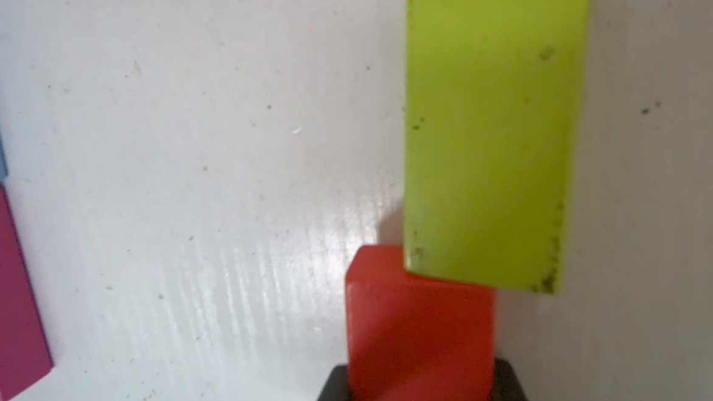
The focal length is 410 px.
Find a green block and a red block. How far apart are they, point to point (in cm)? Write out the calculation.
Green block: pixel (495, 97), depth ≈ 7.2 cm
Red block: pixel (417, 318), depth ≈ 8.0 cm
Offset in the image plane ≈ 4.1 cm
Depth offset = 8.0 − 7.2 = 0.8 cm
Distance = √(offset in the image plane² + depth offset²) = √(4.1² + 0.8²) = 4.2 cm
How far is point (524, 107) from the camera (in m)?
0.071
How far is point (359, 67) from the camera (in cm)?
9.1
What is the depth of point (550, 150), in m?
0.071
